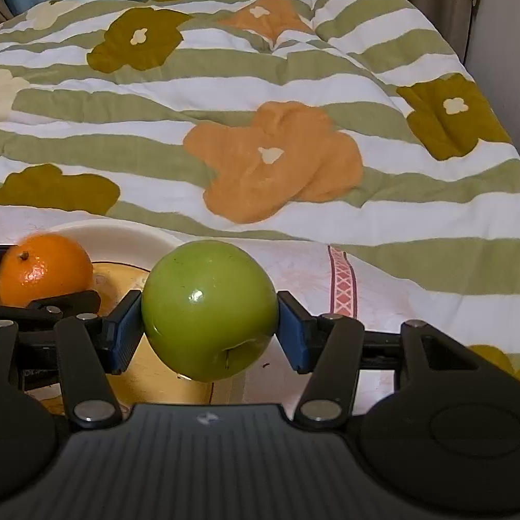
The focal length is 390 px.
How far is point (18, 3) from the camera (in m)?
1.343
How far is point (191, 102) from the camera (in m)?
0.687
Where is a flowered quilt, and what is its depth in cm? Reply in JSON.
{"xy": [328, 117], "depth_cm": 60.4}
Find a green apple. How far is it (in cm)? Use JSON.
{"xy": [210, 303], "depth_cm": 11.6}
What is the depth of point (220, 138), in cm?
62.0
